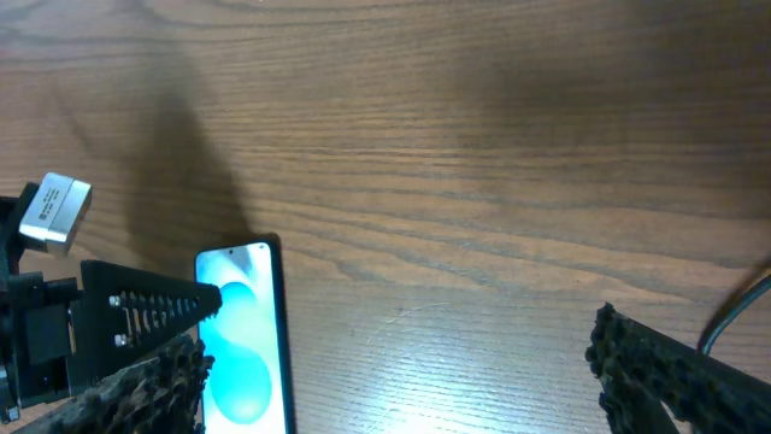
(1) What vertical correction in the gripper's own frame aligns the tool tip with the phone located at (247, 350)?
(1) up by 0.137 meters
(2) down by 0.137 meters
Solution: (2)
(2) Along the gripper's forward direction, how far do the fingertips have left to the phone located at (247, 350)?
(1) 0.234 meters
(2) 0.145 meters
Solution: (2)
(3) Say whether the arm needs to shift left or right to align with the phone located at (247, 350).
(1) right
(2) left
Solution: (2)
